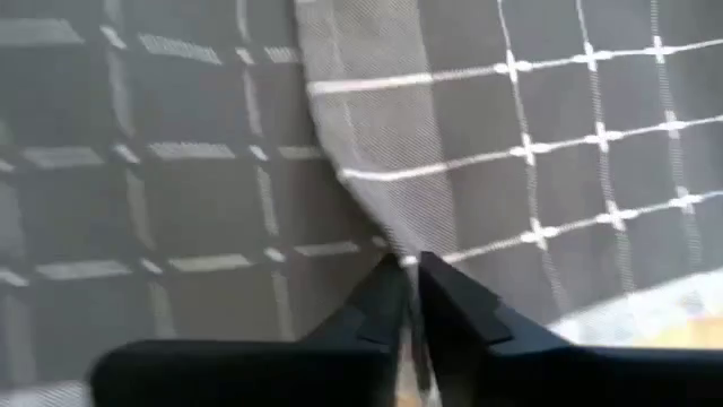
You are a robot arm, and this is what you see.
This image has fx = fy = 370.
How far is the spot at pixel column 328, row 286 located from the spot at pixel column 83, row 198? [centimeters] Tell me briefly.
Roughly 7.4 centimeters.
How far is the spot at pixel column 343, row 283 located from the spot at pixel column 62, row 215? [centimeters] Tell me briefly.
Roughly 8.2 centimeters.
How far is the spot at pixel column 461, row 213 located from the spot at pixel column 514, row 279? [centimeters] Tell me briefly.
Roughly 3.1 centimeters.
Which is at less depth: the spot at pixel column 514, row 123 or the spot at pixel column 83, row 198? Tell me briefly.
Looks like the spot at pixel column 83, row 198.
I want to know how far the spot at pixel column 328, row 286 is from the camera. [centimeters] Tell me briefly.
The depth is 11.7 centimeters.
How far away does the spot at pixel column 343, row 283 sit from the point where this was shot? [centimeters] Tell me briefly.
About 11.8 centimeters from the camera.
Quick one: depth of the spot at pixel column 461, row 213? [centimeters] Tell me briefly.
12.7 centimeters from the camera.
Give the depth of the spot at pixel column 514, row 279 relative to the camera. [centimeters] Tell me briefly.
That's 13.0 centimeters.
